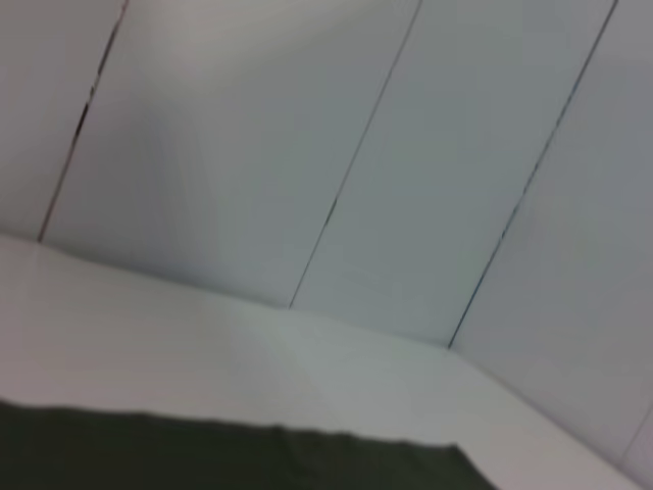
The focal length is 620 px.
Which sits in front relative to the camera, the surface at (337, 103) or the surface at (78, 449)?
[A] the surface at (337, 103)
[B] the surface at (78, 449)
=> [B]
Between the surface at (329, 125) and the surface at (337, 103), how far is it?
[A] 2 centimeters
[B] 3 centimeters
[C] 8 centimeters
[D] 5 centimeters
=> [B]
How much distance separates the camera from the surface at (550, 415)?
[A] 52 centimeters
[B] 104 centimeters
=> [B]
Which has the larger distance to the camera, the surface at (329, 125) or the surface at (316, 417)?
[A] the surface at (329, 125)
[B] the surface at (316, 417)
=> [A]
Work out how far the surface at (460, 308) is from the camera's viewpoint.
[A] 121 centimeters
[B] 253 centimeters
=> [A]
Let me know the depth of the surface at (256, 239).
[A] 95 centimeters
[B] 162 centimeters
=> [A]
